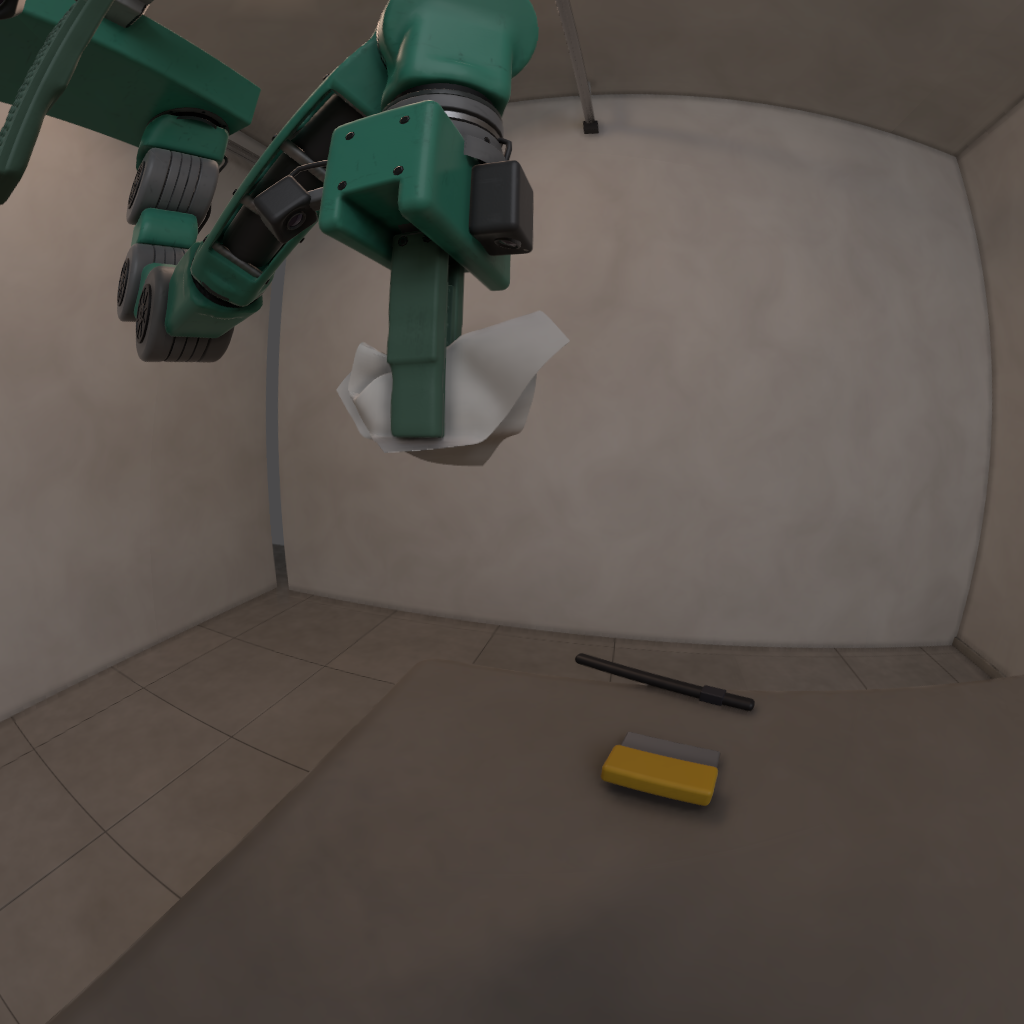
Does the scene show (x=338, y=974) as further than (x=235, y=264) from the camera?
No

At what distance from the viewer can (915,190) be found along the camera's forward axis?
1237mm

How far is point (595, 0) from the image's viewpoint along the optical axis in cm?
93.2

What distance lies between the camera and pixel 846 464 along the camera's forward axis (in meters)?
1.63

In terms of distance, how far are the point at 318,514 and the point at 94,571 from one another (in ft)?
4.02

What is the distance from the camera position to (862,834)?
14.8 cm

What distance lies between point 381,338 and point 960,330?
2.87m

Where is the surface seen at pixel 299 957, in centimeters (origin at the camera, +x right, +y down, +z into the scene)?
(-8.1, 17.1, 10.4)

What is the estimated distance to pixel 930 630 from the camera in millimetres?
1600

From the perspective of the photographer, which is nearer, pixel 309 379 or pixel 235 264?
pixel 235 264

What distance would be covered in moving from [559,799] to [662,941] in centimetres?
10.0

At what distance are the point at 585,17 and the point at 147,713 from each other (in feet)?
10.10

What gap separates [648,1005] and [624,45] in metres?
2.44

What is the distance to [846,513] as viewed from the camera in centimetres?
166.3

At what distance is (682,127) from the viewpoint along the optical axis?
59.68 inches

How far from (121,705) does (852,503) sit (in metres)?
3.06

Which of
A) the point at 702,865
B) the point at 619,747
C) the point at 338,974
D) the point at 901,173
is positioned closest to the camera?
the point at 338,974

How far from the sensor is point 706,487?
1.82 metres

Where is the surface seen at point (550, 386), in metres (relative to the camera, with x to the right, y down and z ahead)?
(0.164, -0.534, 1.911)

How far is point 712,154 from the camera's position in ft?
4.97

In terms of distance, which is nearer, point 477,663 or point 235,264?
point 235,264

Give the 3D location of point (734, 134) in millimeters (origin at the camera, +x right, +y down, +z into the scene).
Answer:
(1035, -1755, 1458)

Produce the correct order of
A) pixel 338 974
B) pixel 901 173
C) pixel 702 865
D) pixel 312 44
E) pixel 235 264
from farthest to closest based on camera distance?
1. pixel 901 173
2. pixel 312 44
3. pixel 235 264
4. pixel 702 865
5. pixel 338 974
